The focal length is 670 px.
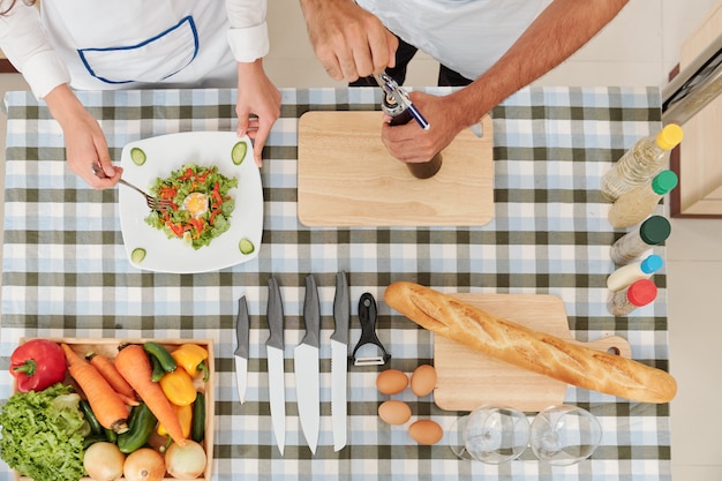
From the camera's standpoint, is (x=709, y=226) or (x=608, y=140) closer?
(x=608, y=140)

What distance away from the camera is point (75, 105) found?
3.93ft

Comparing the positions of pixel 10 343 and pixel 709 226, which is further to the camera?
pixel 709 226

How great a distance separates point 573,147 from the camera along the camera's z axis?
1276mm

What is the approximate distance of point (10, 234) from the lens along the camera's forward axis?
1.28m

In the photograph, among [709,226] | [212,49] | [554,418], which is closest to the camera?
[554,418]

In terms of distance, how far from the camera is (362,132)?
1.27m

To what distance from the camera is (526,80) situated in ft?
3.53

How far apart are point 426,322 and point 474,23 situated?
58 centimetres

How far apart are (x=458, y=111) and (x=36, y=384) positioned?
0.85 metres

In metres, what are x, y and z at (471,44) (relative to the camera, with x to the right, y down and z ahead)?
(0.22, -0.40, 1.36)

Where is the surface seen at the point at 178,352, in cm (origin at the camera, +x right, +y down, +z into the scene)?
(-32, 20, 118)

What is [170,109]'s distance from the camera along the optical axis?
130cm

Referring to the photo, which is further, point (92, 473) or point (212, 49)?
point (212, 49)

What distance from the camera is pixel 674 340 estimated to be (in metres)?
2.00

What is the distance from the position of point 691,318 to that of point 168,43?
5.51ft

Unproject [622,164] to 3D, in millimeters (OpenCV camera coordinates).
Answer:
(469, -137, 1202)

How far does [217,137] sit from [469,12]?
529 mm

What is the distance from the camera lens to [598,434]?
1137 millimetres

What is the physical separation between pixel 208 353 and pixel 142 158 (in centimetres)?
38

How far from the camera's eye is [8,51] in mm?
1154

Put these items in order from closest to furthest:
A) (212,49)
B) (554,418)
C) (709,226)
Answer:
1. (554,418)
2. (212,49)
3. (709,226)

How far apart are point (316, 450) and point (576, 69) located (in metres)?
1.47
